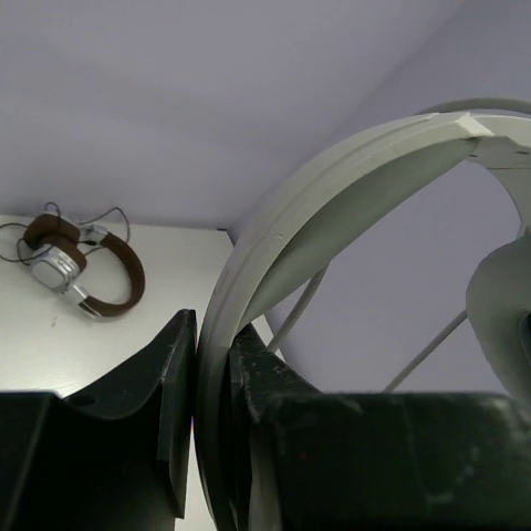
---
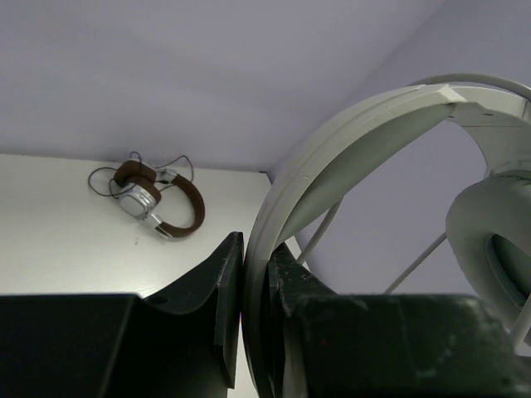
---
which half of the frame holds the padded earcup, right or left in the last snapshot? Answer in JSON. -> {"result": "left"}
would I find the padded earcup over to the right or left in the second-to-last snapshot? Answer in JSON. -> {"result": "left"}
